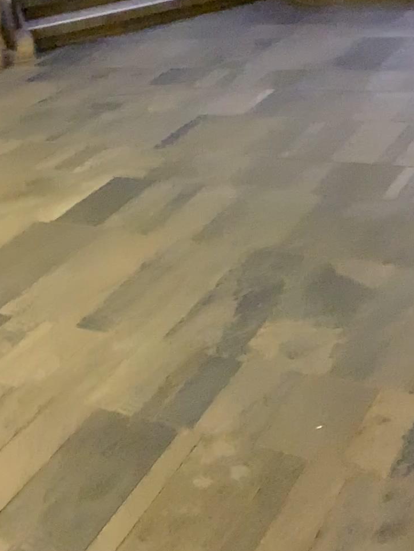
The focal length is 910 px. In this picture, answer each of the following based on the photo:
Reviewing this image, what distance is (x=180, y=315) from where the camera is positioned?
107 inches

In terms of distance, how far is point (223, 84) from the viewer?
4.66 meters

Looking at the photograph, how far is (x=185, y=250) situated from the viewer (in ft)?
10.1

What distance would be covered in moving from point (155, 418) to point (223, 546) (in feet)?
1.57

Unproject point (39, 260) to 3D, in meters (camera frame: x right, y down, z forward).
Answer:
(-0.59, -0.06, 3.18)

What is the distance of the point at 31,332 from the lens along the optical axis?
2759 mm

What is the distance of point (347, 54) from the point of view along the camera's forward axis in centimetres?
484

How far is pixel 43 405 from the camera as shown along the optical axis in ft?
7.92

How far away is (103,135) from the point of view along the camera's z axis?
4231mm

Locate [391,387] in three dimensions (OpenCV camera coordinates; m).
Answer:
(0.45, 0.28, 2.29)

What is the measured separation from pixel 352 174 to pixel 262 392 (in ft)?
4.55

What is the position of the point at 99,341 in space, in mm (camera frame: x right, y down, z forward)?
(-313, 191, 2663)

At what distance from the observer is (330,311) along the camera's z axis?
8.66ft

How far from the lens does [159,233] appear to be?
3.23 m
